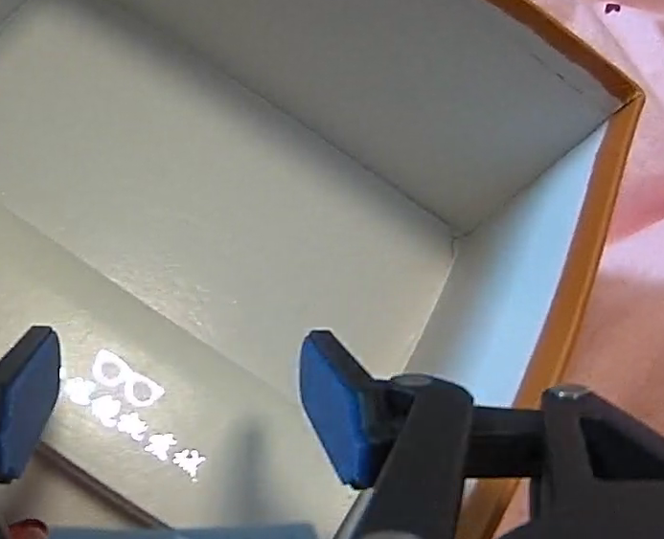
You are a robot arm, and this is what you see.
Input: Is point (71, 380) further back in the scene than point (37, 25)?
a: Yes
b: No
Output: b
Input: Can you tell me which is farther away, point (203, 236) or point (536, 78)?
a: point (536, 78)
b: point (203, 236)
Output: b
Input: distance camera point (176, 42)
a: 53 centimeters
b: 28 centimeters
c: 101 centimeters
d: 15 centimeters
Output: b
